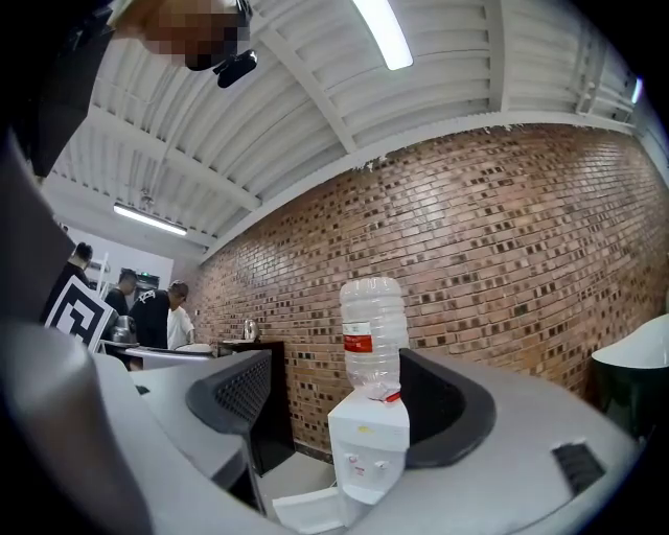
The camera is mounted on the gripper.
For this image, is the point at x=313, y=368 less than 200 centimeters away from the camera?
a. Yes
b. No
a
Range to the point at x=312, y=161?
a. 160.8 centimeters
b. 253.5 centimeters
a
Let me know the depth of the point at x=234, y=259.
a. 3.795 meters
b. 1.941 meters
b
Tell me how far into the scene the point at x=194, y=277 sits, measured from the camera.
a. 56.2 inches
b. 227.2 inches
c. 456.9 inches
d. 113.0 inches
d
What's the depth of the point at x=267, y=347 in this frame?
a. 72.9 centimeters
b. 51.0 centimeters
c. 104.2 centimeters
c
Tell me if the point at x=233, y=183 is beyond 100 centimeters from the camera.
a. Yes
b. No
a
